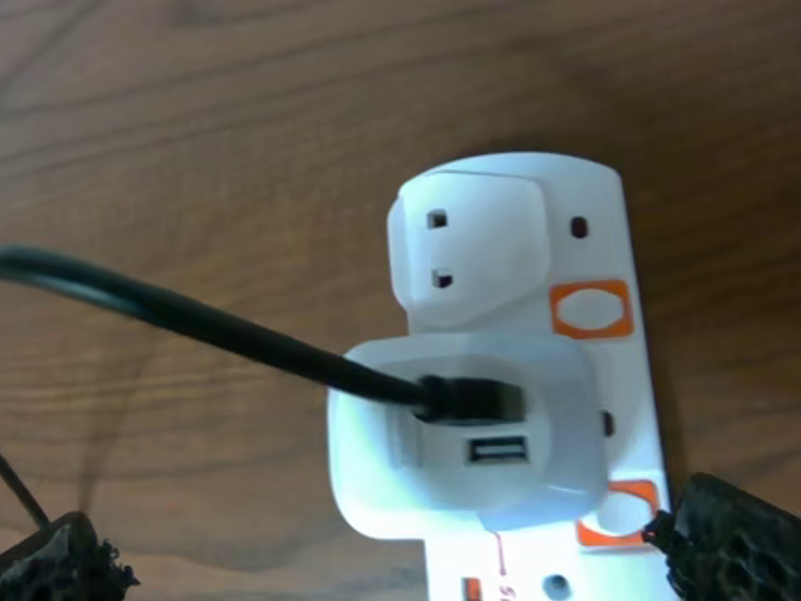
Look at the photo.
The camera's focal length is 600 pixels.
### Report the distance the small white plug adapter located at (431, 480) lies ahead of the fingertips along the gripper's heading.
4.1 cm

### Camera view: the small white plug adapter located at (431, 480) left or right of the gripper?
right

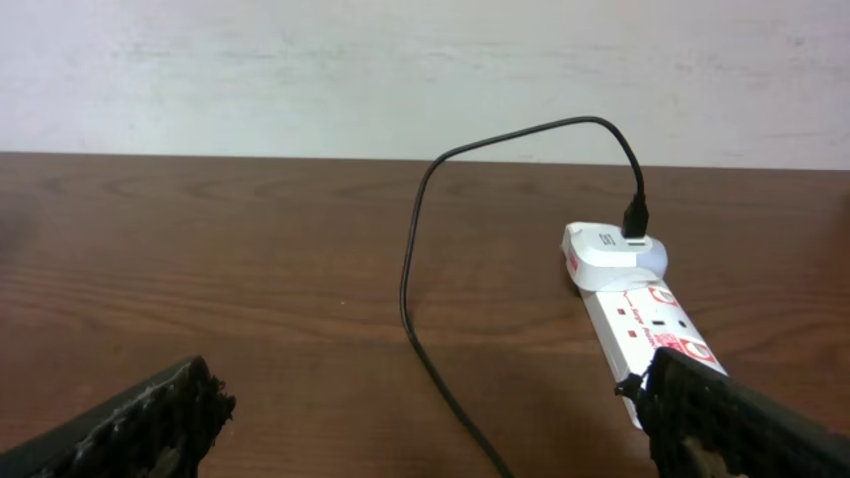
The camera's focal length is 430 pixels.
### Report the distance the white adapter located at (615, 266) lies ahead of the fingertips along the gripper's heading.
20.8 cm

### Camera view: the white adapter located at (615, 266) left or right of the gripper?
right

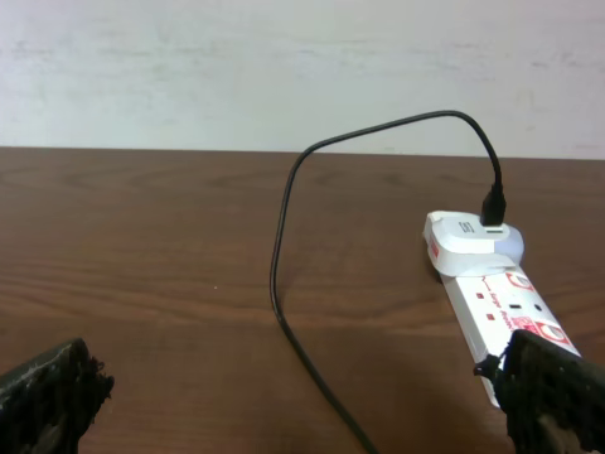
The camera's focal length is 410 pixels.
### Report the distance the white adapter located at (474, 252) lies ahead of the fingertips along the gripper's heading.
20.8 cm

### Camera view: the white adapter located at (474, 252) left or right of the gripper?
right

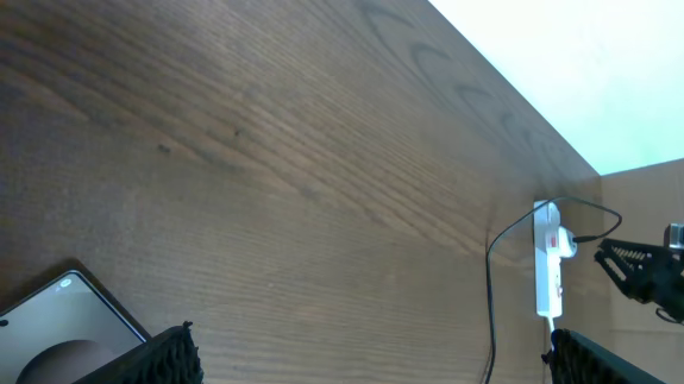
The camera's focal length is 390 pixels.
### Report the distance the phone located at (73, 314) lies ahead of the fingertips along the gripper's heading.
10.3 cm

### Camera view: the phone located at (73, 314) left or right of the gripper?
left

